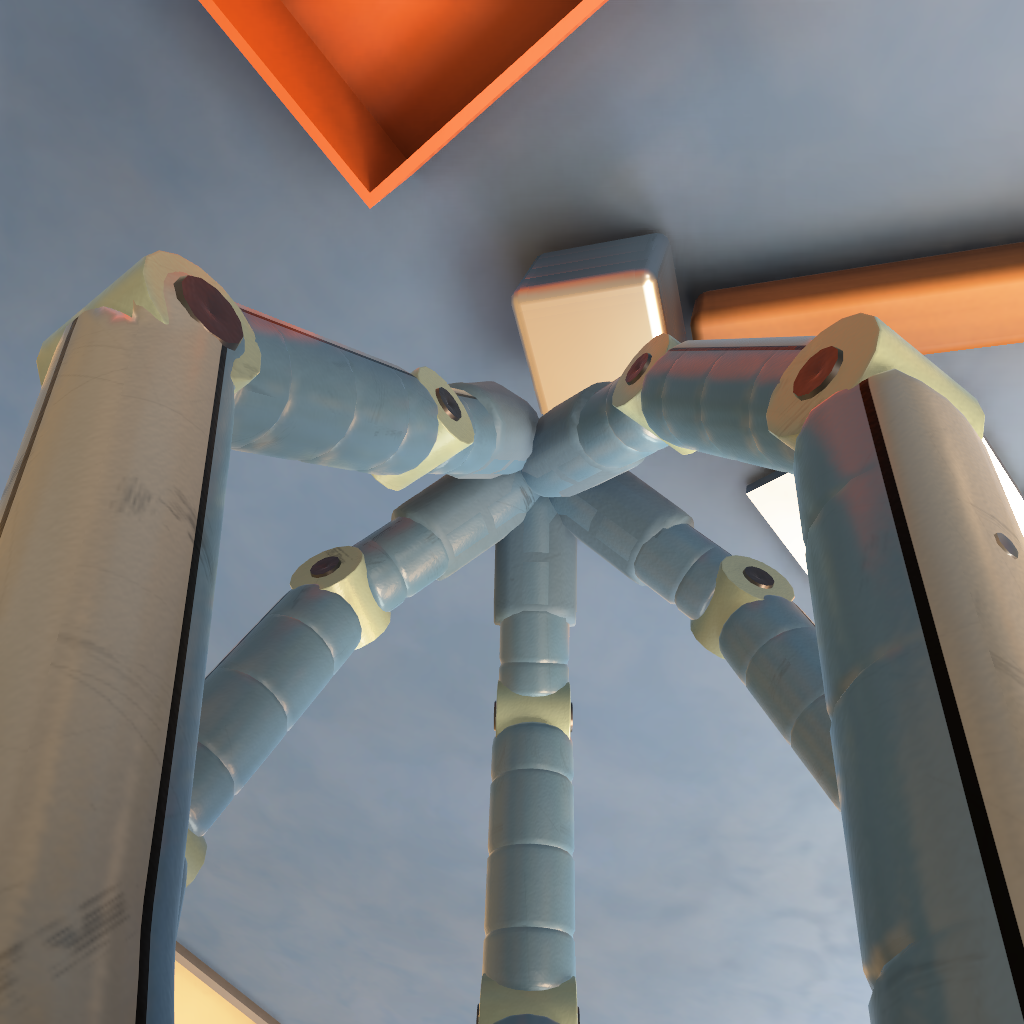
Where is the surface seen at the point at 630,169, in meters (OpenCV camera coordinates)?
(0.034, -0.098, 0.271)

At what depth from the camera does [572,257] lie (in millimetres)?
276

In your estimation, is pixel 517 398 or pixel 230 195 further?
pixel 230 195

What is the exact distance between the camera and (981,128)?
0.801 ft

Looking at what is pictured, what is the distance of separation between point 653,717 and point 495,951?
0.259 meters

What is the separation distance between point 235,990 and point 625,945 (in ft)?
0.947

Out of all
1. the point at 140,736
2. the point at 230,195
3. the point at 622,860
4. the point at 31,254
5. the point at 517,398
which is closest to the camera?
the point at 140,736

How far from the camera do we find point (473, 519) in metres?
0.160

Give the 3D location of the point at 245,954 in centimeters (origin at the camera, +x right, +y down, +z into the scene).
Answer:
(-16.6, 27.6, 59.2)

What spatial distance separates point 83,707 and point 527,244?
0.851 ft

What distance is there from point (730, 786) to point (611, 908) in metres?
0.114

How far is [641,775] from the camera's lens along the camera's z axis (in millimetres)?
411

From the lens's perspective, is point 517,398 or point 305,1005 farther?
point 305,1005

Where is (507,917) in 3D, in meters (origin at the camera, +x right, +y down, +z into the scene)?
(-0.001, 0.060, 0.141)

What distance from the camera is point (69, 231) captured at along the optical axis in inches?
12.98

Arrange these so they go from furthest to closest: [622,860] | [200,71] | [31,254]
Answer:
1. [622,860]
2. [31,254]
3. [200,71]

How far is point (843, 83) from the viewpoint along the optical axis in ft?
0.808

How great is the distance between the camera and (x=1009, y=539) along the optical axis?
6.6 centimetres

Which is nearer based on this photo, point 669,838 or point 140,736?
point 140,736

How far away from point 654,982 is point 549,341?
379 millimetres

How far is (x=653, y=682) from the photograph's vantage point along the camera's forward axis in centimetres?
37.9

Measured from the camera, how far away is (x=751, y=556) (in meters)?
0.334

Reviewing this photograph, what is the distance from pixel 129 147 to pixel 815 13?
211 millimetres
